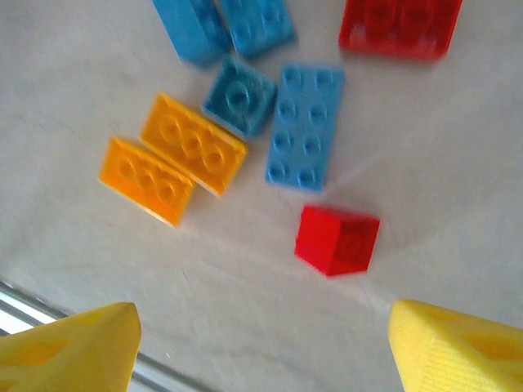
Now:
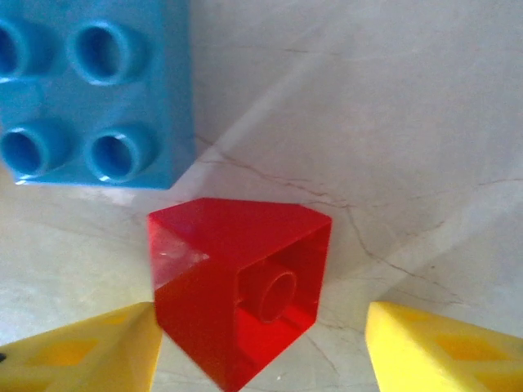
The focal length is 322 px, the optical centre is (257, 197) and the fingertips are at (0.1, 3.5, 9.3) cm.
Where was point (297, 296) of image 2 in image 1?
[360, 251]
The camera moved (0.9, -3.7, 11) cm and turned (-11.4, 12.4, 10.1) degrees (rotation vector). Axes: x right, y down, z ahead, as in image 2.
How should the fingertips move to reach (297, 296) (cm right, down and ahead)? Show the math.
In image 1: (360, 251)
Lens distortion: small
Without the rotation = (360, 251) rotated by (11.4, -12.4, -10.1) degrees = (289, 174)
Parallax in y = 174 - 296 = -122 px
Pixels from centre = 174 - 197 = -23 px
Depth = (focal length · move down - pixels from centre · move ahead) / parallax = (322 · (-3.7) - (-23) · 11) / (-122) = (-1191.4 - (-253)) / (-122) = -938.4 / (-122) = 7.7 cm
Right of the camera = (x - centre x) · depth / focal length = (297 - 257) · 7.7 / 322 = 1.0 cm
Down from the camera = (y - centre y) · depth / focal length = (296 - 197) · 7.7 / 322 = 2.4 cm
From the fingertips = (right, down, depth) - fingertips = (1.0, 2.4, 7.7) - (0.1, 3.5, 9.3) = (0.9, -1.1, -1.6) cm
Is that point where the fingertips would close? maybe
